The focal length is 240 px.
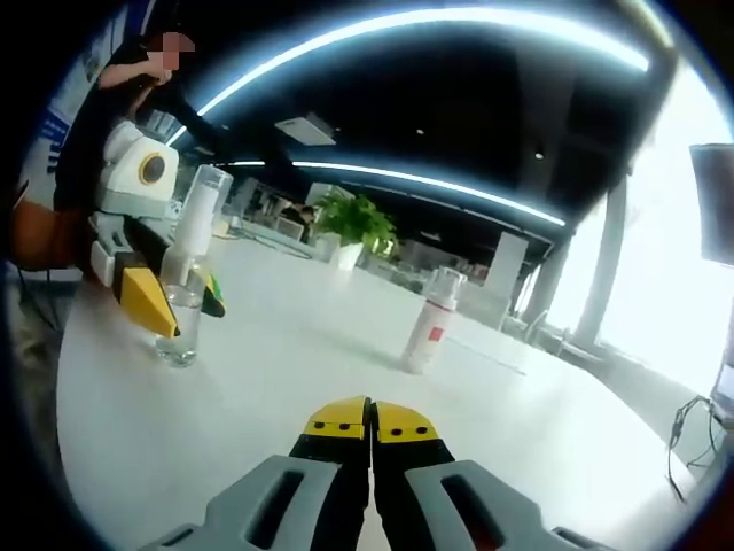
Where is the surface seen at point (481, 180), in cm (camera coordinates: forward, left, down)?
(334.8, -162.3, -160.9)

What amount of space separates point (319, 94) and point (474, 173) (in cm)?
253.7

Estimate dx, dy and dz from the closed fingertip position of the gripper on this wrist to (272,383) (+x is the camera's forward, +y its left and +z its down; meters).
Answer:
(0.021, 0.085, 0.015)

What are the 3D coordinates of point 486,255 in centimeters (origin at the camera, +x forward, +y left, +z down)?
(490.3, -236.6, -60.4)

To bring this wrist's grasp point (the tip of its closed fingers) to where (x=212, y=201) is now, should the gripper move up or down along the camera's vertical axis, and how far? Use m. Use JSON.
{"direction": "up", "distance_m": 0.100}

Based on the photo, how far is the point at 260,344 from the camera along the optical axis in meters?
0.192

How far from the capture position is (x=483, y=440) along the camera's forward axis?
162mm

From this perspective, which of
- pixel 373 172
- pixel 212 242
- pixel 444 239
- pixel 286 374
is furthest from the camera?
pixel 444 239

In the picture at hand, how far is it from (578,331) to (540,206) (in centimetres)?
221.7

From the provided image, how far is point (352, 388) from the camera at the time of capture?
0.188m

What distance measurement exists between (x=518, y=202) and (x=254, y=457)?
4.324m

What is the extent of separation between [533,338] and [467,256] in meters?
3.109

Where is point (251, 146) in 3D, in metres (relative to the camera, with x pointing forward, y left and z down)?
(4.290, 2.818, -3.061)

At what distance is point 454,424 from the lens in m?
0.179

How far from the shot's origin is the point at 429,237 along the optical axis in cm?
520.0

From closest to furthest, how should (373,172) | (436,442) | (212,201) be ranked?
(436,442) → (212,201) → (373,172)

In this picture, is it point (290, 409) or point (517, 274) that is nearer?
point (290, 409)

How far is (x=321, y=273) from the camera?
717 millimetres

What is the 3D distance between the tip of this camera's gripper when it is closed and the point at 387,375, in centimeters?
11.5

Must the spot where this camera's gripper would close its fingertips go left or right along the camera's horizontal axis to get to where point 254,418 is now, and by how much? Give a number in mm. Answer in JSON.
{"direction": "left", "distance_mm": 81}

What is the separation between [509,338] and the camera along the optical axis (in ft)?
2.937

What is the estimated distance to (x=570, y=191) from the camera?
2.397 metres

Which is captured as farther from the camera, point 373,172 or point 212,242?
point 373,172

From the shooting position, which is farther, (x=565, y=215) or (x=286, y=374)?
(x=565, y=215)

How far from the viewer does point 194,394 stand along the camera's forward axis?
99 millimetres

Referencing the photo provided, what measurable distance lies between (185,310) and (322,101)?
3.653 m

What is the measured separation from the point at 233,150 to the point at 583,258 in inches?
278.99
